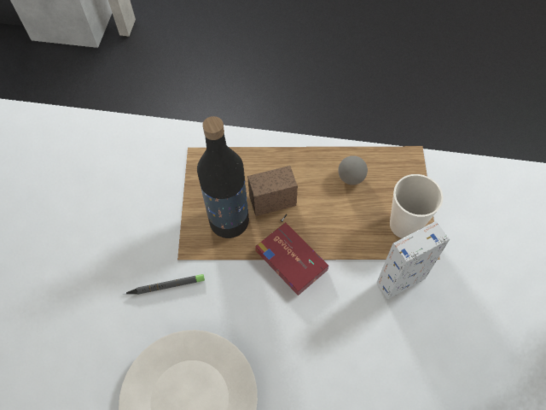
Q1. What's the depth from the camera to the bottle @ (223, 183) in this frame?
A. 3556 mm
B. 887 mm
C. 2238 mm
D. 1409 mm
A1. B

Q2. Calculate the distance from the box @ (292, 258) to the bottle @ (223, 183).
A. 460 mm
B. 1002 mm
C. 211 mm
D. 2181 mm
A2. C

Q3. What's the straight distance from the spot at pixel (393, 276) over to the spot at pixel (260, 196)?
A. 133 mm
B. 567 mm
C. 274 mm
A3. C

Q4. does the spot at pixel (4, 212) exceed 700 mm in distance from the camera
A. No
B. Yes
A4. B

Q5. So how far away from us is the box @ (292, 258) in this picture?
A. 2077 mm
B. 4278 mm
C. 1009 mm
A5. C

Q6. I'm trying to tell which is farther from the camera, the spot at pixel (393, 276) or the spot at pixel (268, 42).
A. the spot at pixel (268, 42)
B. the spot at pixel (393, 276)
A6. A

